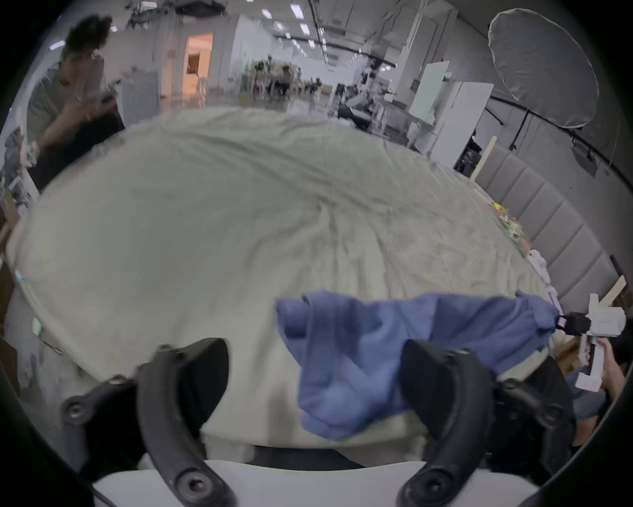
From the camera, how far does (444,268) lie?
0.282 m

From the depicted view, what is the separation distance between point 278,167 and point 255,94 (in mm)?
6097

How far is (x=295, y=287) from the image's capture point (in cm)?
20.1

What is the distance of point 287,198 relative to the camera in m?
0.296

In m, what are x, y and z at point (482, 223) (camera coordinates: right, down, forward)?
(0.552, -0.097, 0.492)

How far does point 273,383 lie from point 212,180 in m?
0.310

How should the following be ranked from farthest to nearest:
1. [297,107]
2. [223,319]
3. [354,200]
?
1. [297,107]
2. [354,200]
3. [223,319]

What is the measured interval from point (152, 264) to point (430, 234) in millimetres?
446

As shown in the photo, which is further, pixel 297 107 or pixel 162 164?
pixel 297 107

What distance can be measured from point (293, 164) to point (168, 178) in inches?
9.95

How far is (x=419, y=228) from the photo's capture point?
0.340m

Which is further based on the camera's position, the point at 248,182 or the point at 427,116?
the point at 427,116

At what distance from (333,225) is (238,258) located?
0.461ft

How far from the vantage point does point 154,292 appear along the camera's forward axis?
15.2cm

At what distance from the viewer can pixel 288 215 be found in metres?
0.271

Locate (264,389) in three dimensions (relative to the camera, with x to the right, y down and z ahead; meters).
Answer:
(-0.042, 0.110, 0.130)

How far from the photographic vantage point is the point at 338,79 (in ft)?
16.083

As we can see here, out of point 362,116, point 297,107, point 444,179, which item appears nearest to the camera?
point 444,179

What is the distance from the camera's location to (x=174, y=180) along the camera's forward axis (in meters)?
0.269

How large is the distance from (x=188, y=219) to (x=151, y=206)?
8.2 centimetres

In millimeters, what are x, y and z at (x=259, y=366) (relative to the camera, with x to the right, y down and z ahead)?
(-48, 95, 141)

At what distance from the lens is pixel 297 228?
0.258 meters

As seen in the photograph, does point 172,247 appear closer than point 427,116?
Yes
